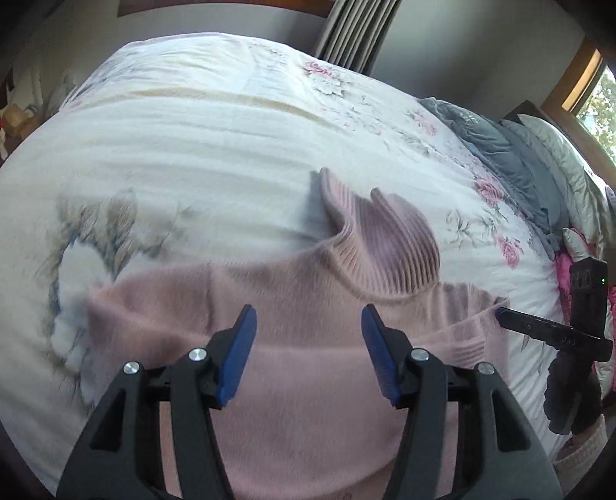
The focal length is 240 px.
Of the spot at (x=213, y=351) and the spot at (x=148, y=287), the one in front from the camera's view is the spot at (x=213, y=351).
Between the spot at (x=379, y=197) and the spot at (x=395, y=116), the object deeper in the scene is the spot at (x=395, y=116).
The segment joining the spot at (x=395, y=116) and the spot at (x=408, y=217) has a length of 547 millimeters.
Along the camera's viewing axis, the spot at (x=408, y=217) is 265 millimeters out.
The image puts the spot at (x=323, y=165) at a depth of 293 millimeters.
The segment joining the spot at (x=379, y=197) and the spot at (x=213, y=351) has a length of 263 millimeters.
